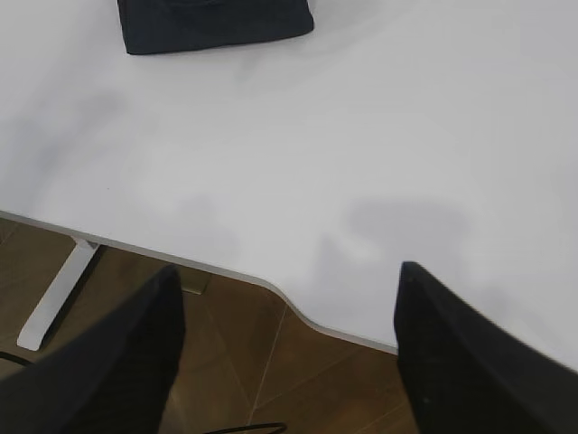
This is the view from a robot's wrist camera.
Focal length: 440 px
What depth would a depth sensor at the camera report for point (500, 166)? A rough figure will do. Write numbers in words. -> four hundred twenty-seven millimetres
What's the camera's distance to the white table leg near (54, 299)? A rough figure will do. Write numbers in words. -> one thousand one hundred fourteen millimetres
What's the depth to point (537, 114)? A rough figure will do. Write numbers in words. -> four hundred sixty-four millimetres
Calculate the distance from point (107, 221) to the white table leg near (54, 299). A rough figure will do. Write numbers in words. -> eight hundred forty-nine millimetres
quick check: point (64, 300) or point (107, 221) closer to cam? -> point (107, 221)
